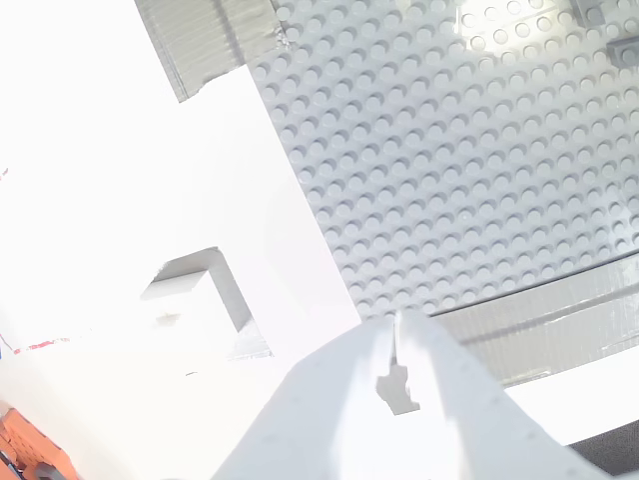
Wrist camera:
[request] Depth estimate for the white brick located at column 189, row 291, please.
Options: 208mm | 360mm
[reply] 208mm
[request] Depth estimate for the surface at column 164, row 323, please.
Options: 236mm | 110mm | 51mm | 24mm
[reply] 236mm
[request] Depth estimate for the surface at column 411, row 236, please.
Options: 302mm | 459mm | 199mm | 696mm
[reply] 199mm
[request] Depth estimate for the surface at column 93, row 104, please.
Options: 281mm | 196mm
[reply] 196mm
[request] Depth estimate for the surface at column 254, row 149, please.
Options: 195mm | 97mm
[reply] 195mm
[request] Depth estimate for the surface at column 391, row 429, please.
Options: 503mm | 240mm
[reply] 240mm
